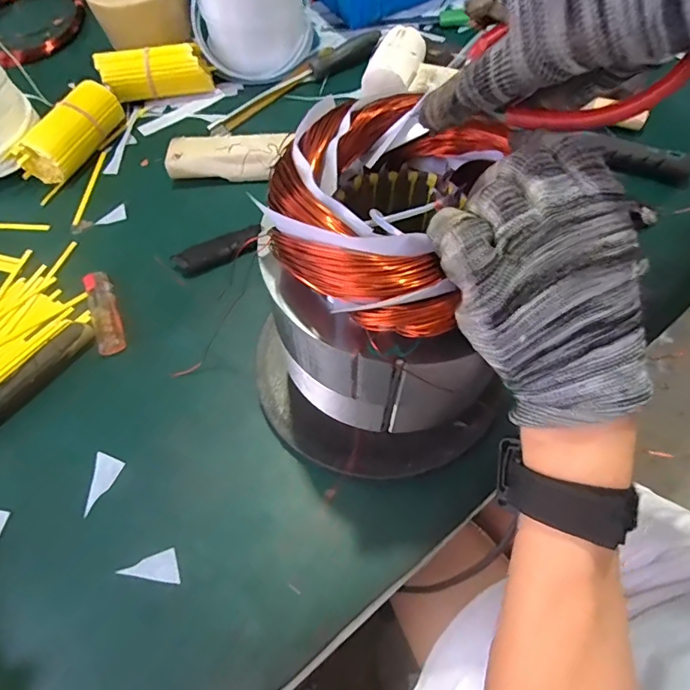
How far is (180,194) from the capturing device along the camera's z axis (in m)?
0.497

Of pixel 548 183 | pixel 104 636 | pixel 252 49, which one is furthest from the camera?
pixel 252 49

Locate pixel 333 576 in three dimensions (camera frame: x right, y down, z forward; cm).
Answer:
(-0.8, 15.2, 31.5)

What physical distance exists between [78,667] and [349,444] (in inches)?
8.72

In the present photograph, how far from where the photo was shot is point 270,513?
33.6 cm

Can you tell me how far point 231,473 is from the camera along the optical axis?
352mm

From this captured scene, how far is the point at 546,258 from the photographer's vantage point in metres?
0.189

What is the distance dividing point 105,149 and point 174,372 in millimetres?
312

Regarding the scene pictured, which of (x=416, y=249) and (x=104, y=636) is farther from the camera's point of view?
(x=104, y=636)

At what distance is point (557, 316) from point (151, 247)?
387 millimetres

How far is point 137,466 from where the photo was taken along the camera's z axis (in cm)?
36.4

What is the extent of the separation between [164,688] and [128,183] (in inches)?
18.14

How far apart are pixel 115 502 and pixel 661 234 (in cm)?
51.0

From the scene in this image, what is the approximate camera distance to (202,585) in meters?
0.323

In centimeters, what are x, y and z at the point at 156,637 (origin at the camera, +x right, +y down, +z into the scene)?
(-12.2, 19.0, 31.2)

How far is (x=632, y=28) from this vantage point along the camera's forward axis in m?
0.157

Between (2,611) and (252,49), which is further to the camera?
(252,49)

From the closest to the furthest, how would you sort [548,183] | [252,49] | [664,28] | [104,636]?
1. [664,28]
2. [548,183]
3. [104,636]
4. [252,49]

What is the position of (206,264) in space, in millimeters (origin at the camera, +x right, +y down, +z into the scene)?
(-126, -73, 437)

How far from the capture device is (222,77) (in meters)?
0.597

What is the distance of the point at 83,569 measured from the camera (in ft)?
1.080

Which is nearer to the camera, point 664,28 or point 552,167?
point 664,28

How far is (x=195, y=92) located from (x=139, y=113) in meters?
0.071
